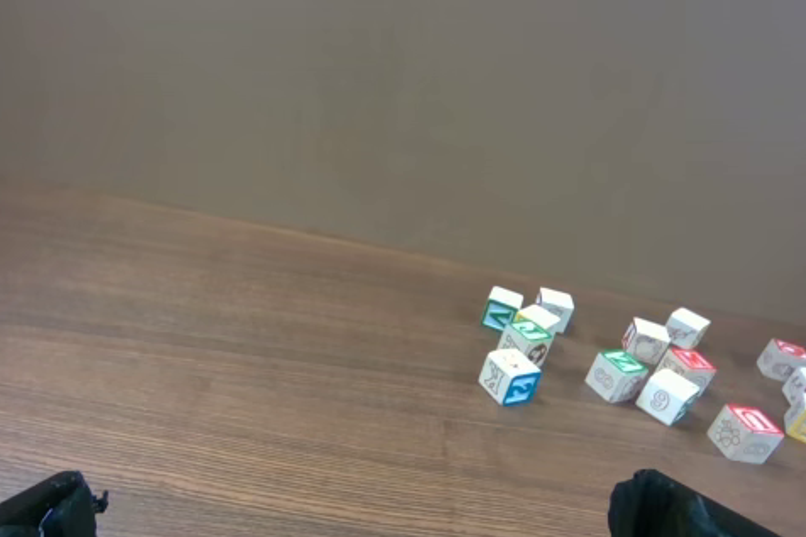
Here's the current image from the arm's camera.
Q1. Should an alarm that triggers when the pale cube at column 508, row 380 is right of the gripper in the camera view stay silent?
1: no
2: yes
A1. 1

Q2. If this photo were printed on clear film and viewed from the back, would the green-faced cube at column 618, row 371 be on the right or left of the white cube at column 742, row 432?
1: right
2: left
A2. 1

Q3. After a horizontal flip of the picture, would the white cube at column 742, row 432 sit further to the left or right than the green-faced cube at column 618, row 371?
1: left
2: right
A3. 1

